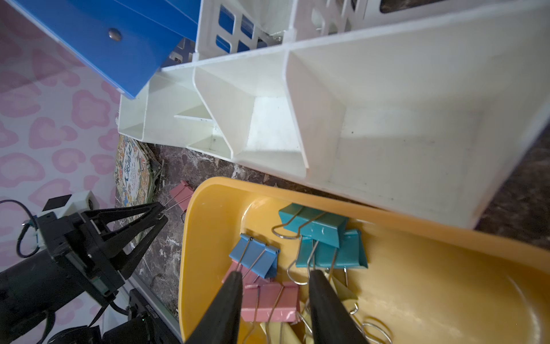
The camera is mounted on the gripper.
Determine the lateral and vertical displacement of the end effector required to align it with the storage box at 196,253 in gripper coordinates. 75 millimeters left / 61 millimeters down
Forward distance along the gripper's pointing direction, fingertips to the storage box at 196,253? about 71 millimeters
